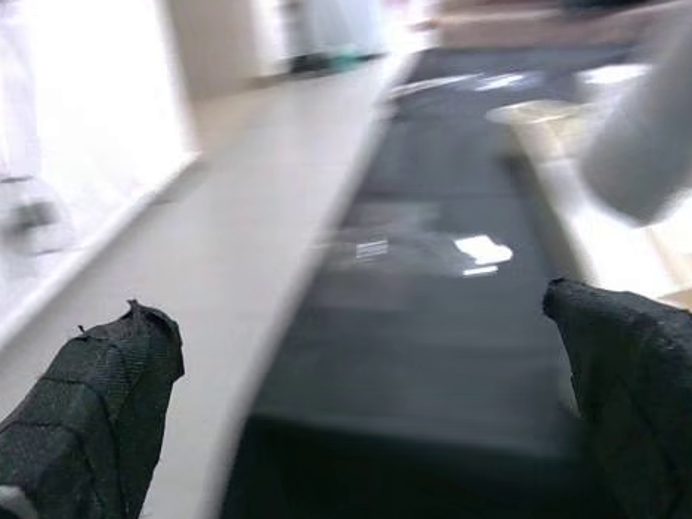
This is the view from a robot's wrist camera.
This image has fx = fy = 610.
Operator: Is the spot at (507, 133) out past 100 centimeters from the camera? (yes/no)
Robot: No
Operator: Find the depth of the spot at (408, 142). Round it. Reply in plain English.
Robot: The range from the camera to the spot at (408, 142) is 58 centimeters.
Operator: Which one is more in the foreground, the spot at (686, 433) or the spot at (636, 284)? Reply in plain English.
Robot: Comparing how far the spot at (686, 433) and the spot at (636, 284) are from the camera, the nearer is the spot at (686, 433).
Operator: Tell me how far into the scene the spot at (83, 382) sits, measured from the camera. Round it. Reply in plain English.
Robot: The distance between the lens and the spot at (83, 382) is 7 centimeters.
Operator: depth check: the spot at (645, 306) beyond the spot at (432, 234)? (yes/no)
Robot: No
